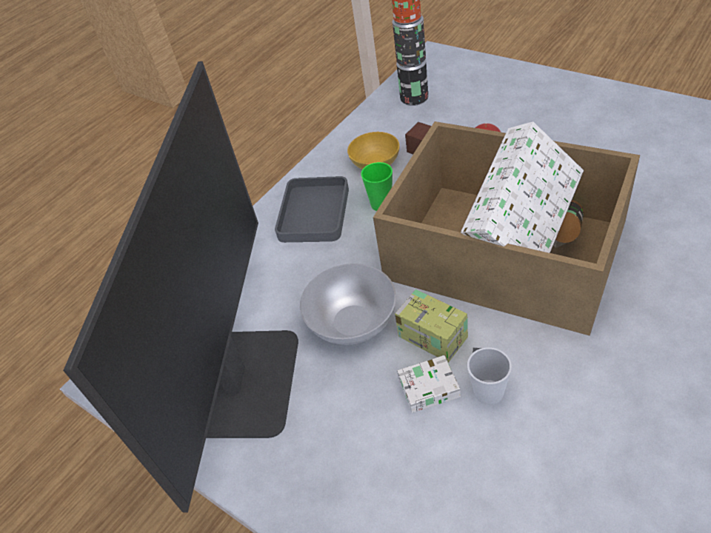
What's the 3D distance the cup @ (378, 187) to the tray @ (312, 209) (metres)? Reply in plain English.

Taking depth into account, the cup @ (378, 187) and the tray @ (312, 209) are 0.17 m apart.

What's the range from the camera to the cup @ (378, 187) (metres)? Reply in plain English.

Along the camera's viewing axis, the cup @ (378, 187) is 1.37 m out.

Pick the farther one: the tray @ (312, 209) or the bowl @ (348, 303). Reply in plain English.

Checking the tray @ (312, 209) against the bowl @ (348, 303), the farther from the camera turns out to be the tray.

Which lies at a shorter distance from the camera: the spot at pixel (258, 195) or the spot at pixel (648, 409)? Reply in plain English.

Of the spot at pixel (258, 195) and the spot at pixel (648, 409), the camera is closer to the spot at pixel (648, 409).

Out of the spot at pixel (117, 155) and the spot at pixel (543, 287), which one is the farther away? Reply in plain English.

When the spot at pixel (117, 155) and the spot at pixel (543, 287) are compared by camera distance, the farther is the spot at pixel (117, 155).

